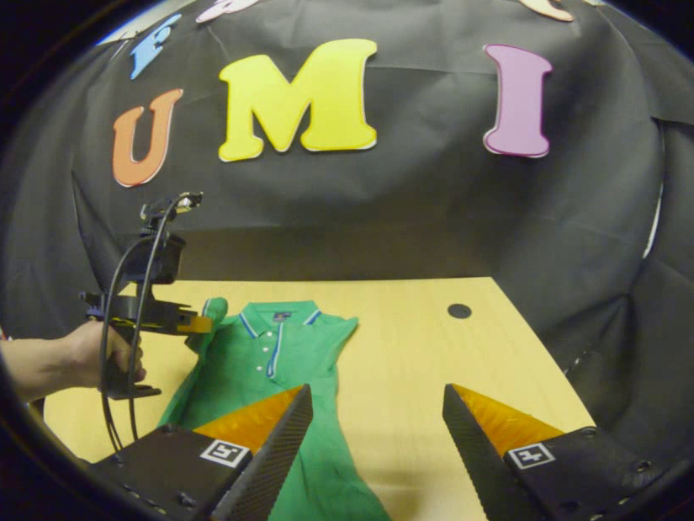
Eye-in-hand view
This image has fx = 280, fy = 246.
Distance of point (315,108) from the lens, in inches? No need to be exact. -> about 18 inches
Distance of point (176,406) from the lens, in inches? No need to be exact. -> about 12 inches
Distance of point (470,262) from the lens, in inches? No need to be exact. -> about 24 inches
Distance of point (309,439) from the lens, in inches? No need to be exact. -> about 11 inches
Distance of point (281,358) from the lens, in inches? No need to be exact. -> about 17 inches
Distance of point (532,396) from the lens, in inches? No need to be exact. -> about 12 inches
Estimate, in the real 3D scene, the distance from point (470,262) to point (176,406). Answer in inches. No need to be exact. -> about 28 inches
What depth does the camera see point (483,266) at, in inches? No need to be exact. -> about 25 inches
